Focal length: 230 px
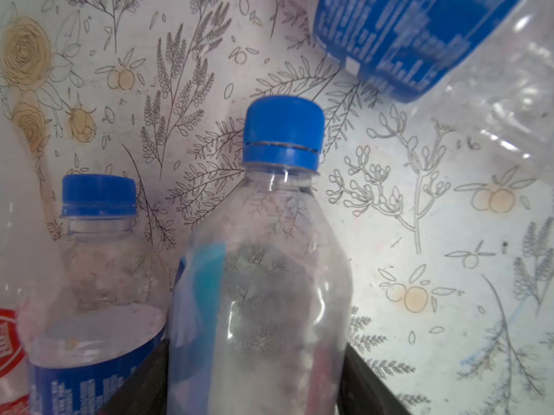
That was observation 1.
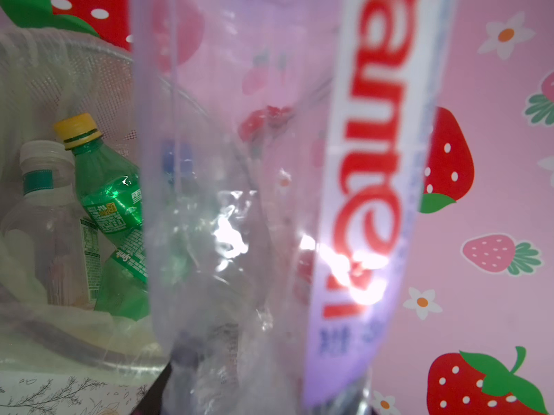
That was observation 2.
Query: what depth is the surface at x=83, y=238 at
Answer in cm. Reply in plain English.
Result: The depth of the surface at x=83, y=238 is 19.4 centimeters.
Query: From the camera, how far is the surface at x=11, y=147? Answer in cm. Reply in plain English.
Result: Measured from the camera, the surface at x=11, y=147 is 17.0 centimeters away.
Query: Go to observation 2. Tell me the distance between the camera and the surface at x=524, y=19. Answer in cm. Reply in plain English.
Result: The range from the camera to the surface at x=524, y=19 is 41.7 centimeters.
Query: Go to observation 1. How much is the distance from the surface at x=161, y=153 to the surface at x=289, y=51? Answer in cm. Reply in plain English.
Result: From the surface at x=161, y=153 to the surface at x=289, y=51 it is 8.6 centimeters.
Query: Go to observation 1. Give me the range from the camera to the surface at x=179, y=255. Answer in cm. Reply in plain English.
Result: The range from the camera to the surface at x=179, y=255 is 13.3 centimeters.
